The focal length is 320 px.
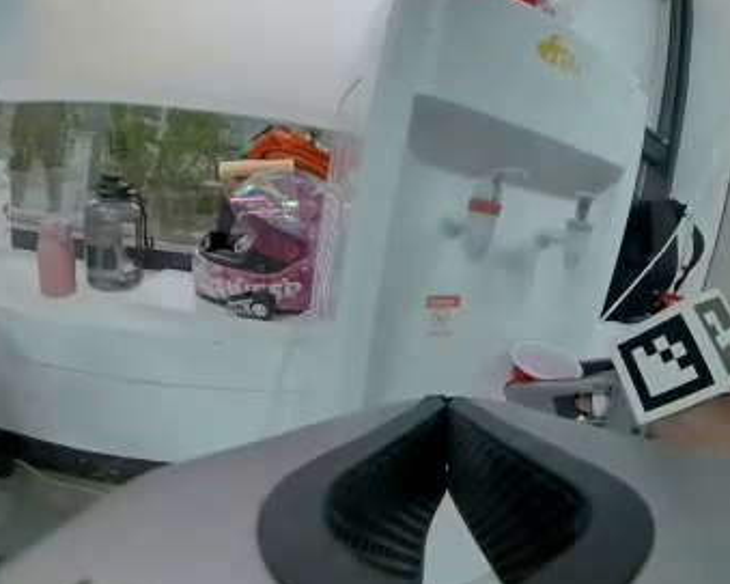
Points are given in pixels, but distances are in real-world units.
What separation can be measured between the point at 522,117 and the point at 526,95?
0.68 inches

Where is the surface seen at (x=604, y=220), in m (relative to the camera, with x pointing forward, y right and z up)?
(0.267, 0.240, 0.069)

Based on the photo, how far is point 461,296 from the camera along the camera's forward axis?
28.1 cm

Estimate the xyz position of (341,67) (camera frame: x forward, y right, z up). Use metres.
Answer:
(0.700, -0.081, 0.544)

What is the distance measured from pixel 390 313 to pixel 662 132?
4.670ft

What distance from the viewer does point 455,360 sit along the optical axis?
308mm

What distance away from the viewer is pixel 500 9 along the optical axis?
0.166 meters

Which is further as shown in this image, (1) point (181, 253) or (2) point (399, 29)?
(1) point (181, 253)

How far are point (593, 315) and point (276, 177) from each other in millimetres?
537

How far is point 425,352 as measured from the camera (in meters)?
0.298

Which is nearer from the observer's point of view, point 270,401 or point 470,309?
point 470,309

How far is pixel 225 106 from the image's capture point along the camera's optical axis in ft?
2.300

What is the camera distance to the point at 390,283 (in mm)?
259

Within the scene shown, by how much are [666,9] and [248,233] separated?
5.778 ft

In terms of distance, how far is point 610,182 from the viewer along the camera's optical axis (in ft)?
0.799

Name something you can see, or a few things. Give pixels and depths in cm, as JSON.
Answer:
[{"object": "cup", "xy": [545, 365], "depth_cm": 31.0}]

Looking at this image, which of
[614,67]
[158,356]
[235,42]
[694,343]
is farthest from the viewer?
[235,42]

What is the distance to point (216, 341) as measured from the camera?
52.3 centimetres
